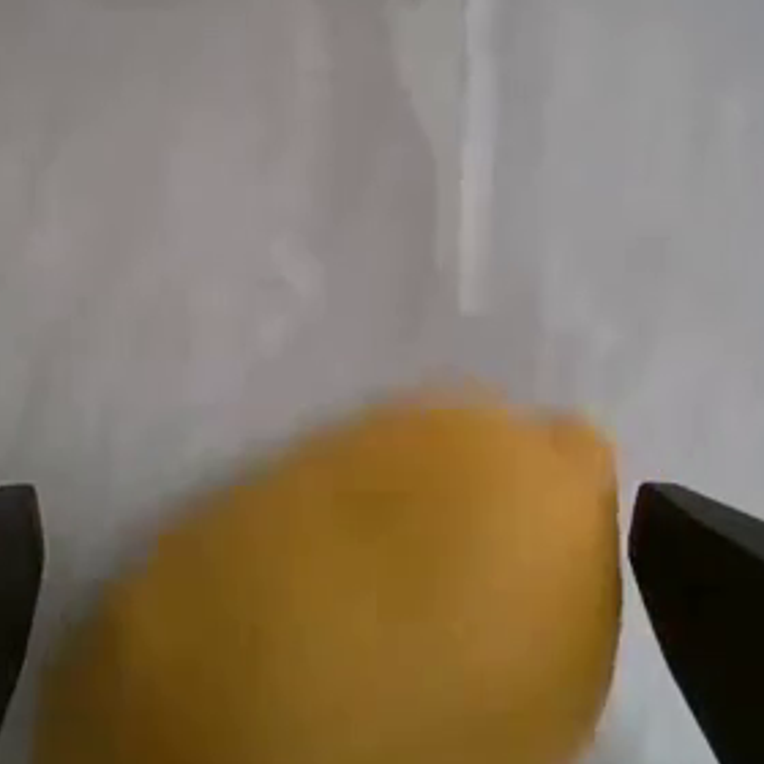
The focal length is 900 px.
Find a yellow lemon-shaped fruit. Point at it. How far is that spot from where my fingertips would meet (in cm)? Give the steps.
Where the fingertips would meet: at (347, 530), depth: about 10.9 cm
Yellow lemon-shaped fruit: at (326, 618), depth: about 10.6 cm
Ahead = object depth - fingertip depth = 10.6 - 10.9 = -0.3 cm
Right of the fingertips: about -0.3 cm
Down from the fingertips: about 1.0 cm
Total distance = sqrt(ahead^2 + right^2 + down^2) = sqrt((-0.3)^2 + (-0.3)^2 + 1.0^2) = 1.1 cm
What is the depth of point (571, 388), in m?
0.14
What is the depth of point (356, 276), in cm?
13.9
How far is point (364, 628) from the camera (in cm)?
10.5
